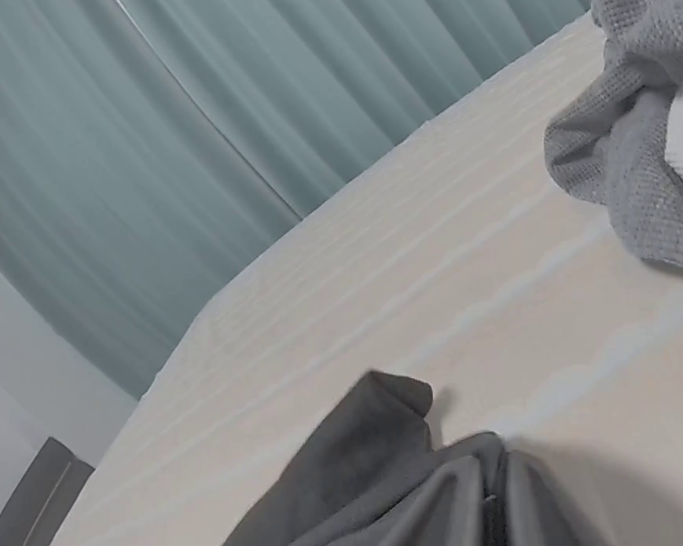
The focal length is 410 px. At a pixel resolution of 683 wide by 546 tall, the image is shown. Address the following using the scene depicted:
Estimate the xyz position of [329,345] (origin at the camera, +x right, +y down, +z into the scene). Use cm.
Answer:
(-1.0, 5.7, 32.9)

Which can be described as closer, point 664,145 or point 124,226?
point 664,145

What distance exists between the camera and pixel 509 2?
1.017 metres

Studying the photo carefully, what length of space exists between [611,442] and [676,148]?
0.109 metres

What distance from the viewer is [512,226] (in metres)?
0.243

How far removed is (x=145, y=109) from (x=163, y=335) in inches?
43.71

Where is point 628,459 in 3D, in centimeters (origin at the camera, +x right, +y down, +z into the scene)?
(7.8, 5.7, 9.1)

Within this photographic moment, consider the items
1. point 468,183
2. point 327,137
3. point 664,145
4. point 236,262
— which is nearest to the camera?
point 664,145

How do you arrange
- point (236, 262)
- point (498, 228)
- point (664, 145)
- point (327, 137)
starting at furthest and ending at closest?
point (236, 262) → point (327, 137) → point (498, 228) → point (664, 145)

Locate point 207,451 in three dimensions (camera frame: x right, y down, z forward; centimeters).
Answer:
(-12.8, 15.9, 36.8)

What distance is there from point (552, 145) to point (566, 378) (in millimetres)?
154

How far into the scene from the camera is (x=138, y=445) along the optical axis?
639 mm

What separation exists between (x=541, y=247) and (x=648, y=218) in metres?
0.084

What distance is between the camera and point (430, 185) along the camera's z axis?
47.0 centimetres

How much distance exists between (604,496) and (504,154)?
33.7 centimetres

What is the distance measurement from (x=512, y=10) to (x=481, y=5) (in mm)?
101

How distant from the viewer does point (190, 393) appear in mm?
603

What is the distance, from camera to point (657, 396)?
0.096 meters

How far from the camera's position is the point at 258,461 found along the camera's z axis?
0.906ft

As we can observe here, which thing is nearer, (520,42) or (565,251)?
(565,251)

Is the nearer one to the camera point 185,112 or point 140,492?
point 140,492

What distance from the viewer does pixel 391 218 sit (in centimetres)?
48.3

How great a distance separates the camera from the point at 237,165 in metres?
1.509
